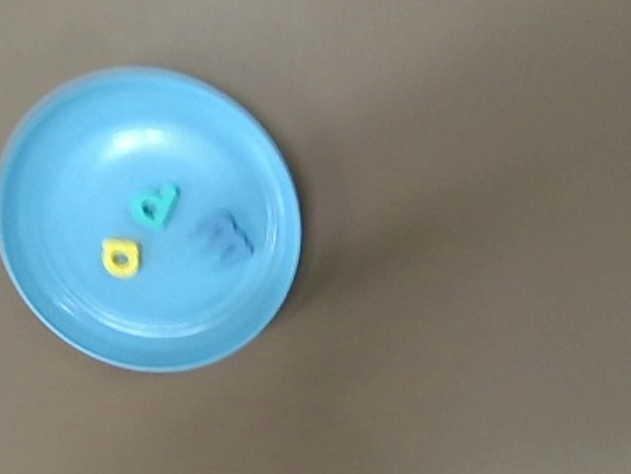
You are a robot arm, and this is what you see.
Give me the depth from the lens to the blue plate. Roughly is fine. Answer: 434 mm
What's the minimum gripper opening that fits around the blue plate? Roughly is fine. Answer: 196 mm
